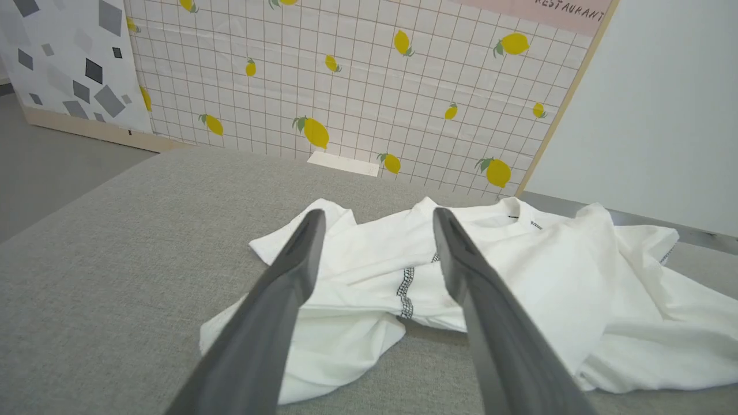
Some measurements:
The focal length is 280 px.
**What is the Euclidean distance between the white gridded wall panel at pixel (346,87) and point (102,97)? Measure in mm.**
833 mm.

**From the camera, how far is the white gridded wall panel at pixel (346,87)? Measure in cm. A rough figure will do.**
82 cm.

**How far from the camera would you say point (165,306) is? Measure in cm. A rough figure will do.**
19 cm.

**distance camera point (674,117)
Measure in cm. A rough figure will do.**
92 cm.

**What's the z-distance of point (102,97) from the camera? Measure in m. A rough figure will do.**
0.92 m.

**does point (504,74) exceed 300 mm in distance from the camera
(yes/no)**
Yes.

